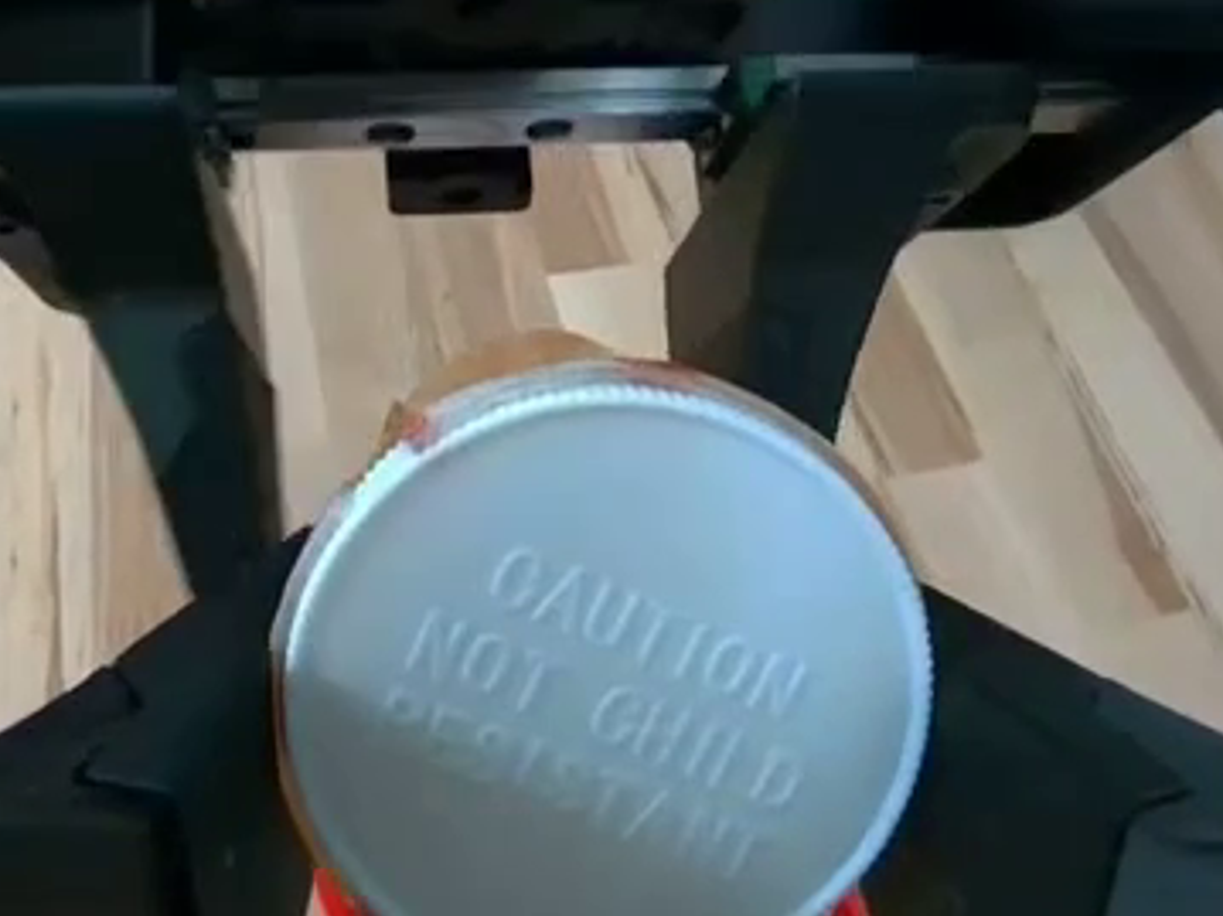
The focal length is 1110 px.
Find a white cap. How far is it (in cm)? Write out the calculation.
Position in the image: (601, 645)
Opposite edges: (284, 681), (928, 681)
Apparent span = 928 − 284 = 644 px
Actual span ≈ 4.5 cm
Depth = focal length × actual span ÷ apparent span = 1110 × 4.5 ÷ 644 = 7.8 cm
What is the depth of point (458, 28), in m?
0.131
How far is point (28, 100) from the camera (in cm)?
11.1
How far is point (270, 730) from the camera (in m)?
0.076
